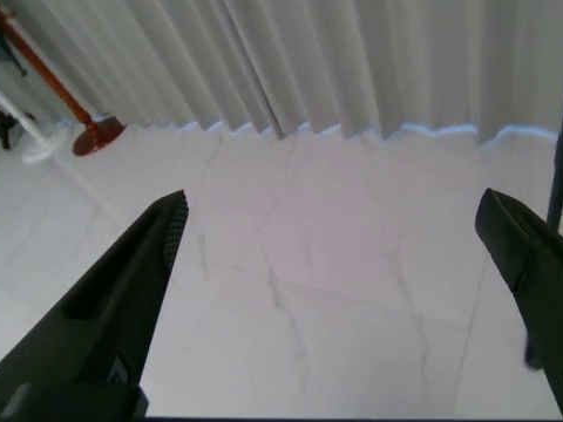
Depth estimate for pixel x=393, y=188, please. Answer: Approx. 55.6 inches.
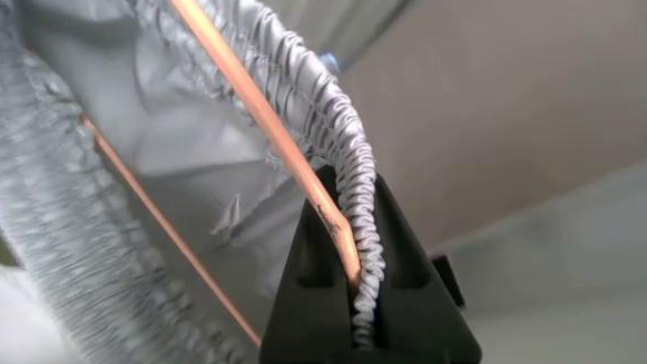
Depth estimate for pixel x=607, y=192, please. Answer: Approx. 35.4 inches.
